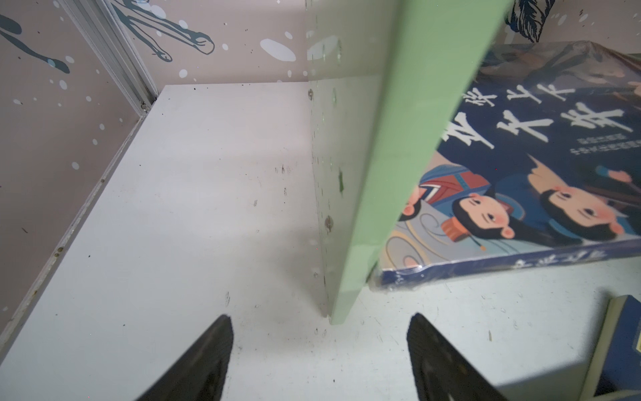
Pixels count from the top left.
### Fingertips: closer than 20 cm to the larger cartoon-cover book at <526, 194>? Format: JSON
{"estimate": true}

